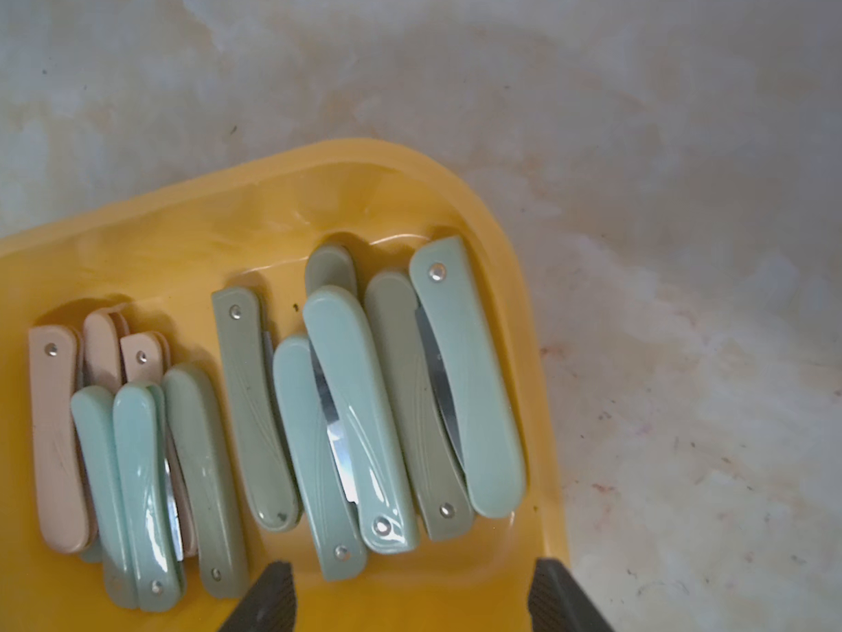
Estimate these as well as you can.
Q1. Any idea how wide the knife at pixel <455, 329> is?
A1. Maybe 1.0 in.

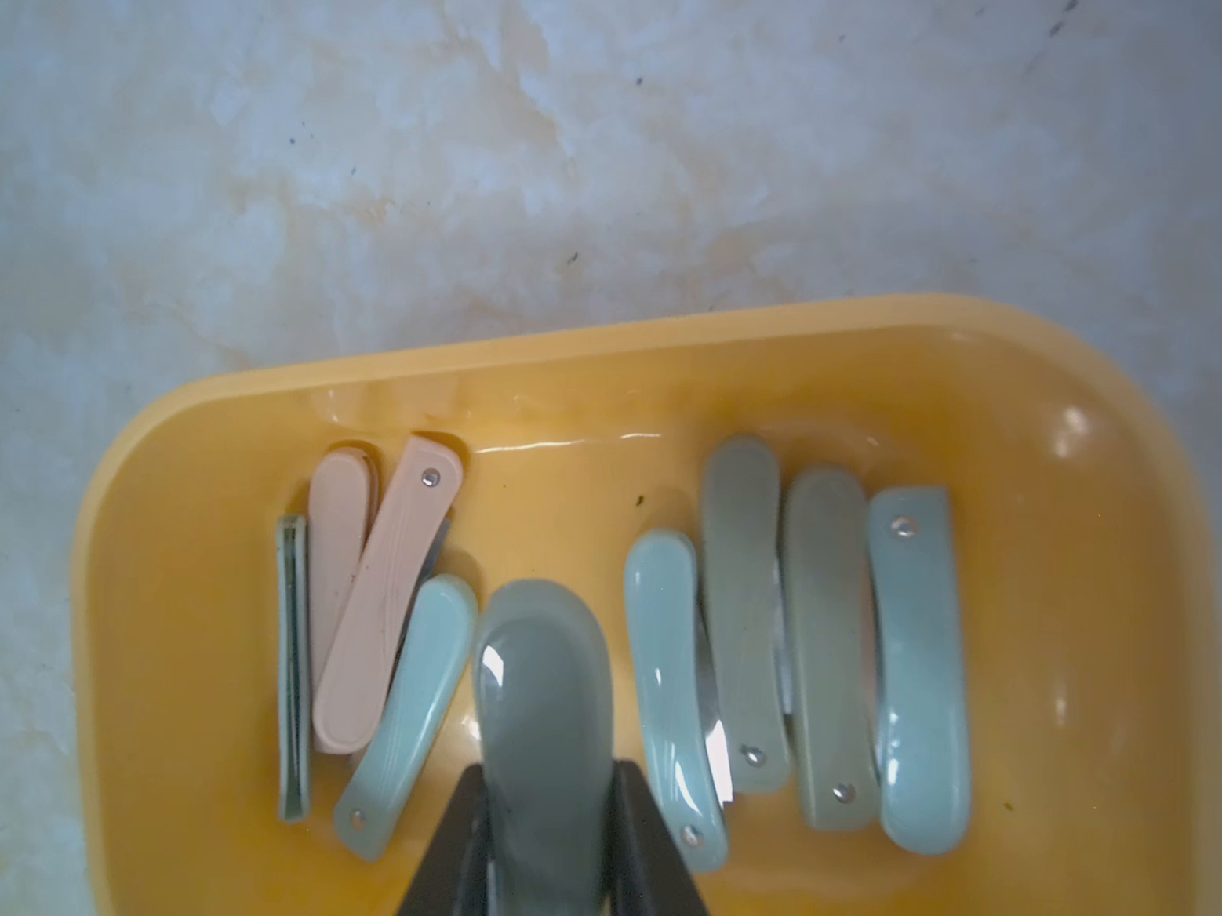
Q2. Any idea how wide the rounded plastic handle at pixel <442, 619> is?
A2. Maybe 0.7 in.

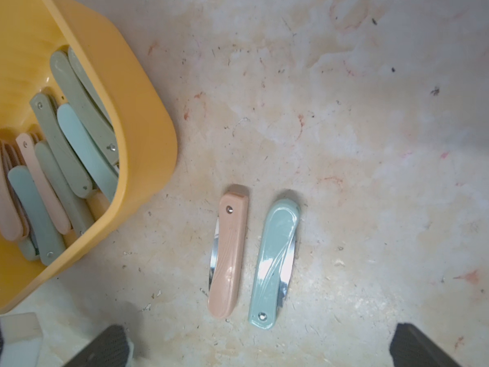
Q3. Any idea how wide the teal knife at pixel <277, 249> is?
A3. Maybe 1.0 in.

